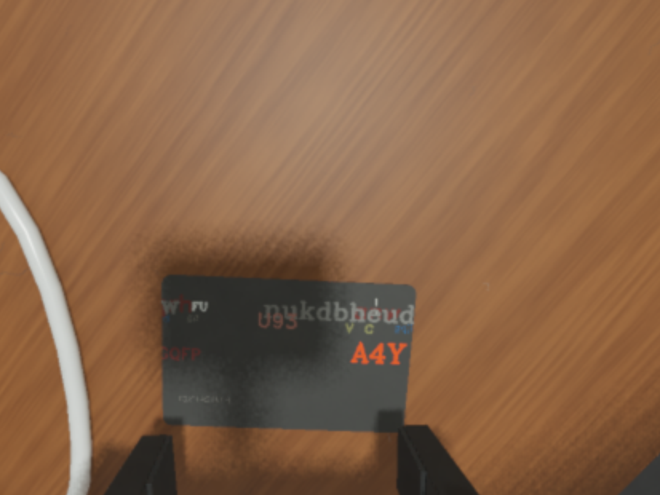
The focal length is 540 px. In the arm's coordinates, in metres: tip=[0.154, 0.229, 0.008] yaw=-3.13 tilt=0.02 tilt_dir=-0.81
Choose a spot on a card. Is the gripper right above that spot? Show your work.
Card: pixel (285, 353)
Spot straight below the gripper: (286, 423)
Gap right in the picture ≈ 0.000 m
Gap up in the picture ≈ 0.026 m
Picture right, in the arm's axes = (cos(yaw), sin(yaw)) = (cos(-3.13), sin(-3.13)) = (-1.000, -0.012)
Picture up, in the arm's axes = (-sin(yaw), cos(yaw)) = (0.012, -1.000)
Move = gap right × picture right + gap up × picture up = 0.000 × (-1.000, -0.012) + 0.026 × (0.012, -1.000) = (0.000, -0.026) m
New position = tip + move = (0.154, 0.229) + (0.000, -0.026) = (0.154, 0.203) m
Distance to move = √(0.000² + (-0.026)²) = 0.026 m
Lined up (within 0.02 m)? 0.026 ≥ 0.02, so no
